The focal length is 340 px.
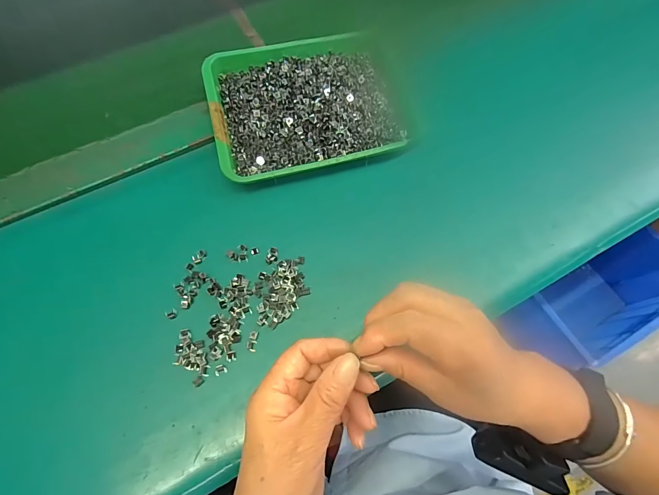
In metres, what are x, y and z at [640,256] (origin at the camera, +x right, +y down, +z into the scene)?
(0.880, 0.027, 0.983)

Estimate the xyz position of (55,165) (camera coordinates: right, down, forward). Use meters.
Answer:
(-0.296, -0.088, 0.365)

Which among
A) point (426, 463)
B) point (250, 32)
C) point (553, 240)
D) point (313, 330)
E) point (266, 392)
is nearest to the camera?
point (266, 392)

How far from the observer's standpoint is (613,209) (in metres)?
0.347

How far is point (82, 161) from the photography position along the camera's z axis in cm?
36.7

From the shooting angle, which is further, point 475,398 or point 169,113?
point 169,113

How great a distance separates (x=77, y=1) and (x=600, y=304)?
4.691 ft

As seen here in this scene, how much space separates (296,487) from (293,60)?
39.8 cm

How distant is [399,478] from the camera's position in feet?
1.205

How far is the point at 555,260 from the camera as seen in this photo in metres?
0.325

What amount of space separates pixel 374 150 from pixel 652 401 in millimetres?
1334

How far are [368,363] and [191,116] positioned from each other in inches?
13.57

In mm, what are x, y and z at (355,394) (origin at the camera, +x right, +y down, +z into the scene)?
(18, 102, 238)

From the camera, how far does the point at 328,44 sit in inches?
16.28

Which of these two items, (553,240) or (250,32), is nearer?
(553,240)

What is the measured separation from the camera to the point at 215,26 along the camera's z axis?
456 mm

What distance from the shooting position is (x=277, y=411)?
206mm

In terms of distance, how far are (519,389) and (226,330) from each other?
0.219m

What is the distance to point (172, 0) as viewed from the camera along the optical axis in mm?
515

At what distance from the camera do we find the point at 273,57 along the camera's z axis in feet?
1.323

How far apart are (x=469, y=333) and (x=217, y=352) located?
197 mm

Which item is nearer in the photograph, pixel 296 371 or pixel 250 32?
pixel 296 371

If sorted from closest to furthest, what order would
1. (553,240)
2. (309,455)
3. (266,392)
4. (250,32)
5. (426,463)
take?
1. (309,455)
2. (266,392)
3. (553,240)
4. (426,463)
5. (250,32)
